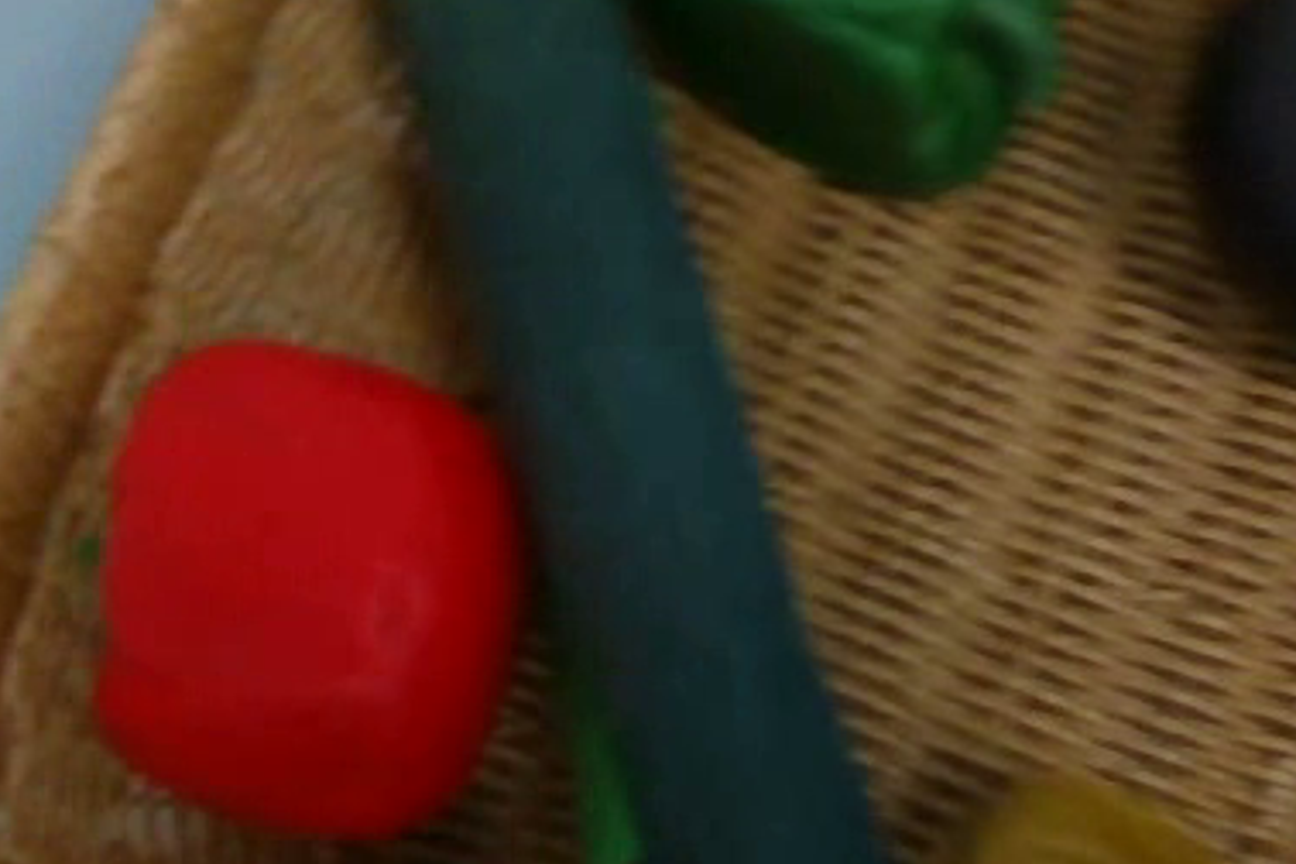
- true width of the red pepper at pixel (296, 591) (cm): 6.4
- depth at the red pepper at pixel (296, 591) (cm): 31.2
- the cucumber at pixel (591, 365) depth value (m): 0.312
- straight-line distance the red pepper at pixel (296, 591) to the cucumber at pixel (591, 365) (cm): 5.6
